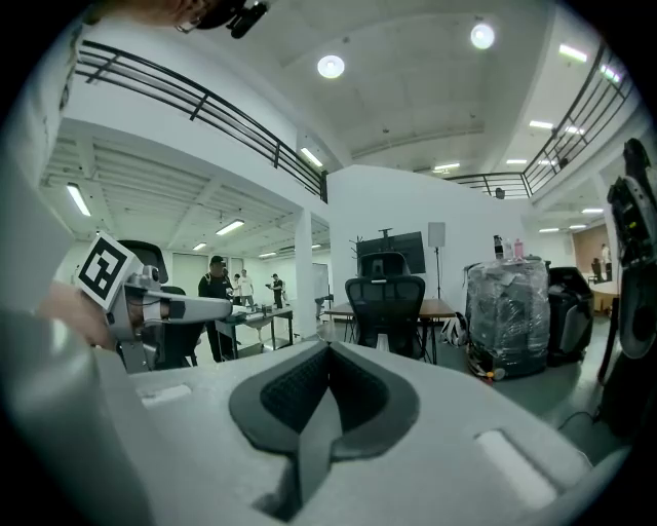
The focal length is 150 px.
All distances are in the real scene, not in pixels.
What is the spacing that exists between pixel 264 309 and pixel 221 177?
1.770 metres

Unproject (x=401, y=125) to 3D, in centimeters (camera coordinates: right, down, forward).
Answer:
(250.4, -480.6, 412.4)

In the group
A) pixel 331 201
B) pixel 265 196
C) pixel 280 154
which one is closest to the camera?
pixel 265 196

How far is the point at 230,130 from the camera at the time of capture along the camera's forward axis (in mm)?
1712

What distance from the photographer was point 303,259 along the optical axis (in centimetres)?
261.8

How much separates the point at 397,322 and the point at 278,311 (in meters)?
1.884

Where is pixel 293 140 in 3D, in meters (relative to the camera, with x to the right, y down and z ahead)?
(-0.858, -2.747, 2.913)

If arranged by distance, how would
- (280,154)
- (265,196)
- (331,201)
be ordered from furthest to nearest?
1. (331,201)
2. (280,154)
3. (265,196)

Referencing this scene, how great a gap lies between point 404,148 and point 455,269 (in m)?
5.545

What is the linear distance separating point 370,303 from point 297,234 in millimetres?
2048

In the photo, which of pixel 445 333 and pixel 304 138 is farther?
pixel 304 138

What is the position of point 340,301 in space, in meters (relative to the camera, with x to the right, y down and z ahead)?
(0.194, 0.836, 3.172)

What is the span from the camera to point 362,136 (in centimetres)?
474.0

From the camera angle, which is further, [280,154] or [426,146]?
[426,146]

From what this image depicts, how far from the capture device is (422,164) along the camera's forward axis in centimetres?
581.0

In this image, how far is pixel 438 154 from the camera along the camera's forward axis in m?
5.014

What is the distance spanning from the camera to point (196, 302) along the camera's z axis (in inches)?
5.13

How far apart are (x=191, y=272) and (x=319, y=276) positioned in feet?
16.268

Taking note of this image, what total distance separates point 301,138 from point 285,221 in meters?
3.599

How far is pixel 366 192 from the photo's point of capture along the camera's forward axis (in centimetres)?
301.0

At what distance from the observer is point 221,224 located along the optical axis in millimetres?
3239

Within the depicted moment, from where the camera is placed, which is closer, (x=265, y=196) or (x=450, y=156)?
(x=265, y=196)

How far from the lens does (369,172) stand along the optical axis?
3022 millimetres
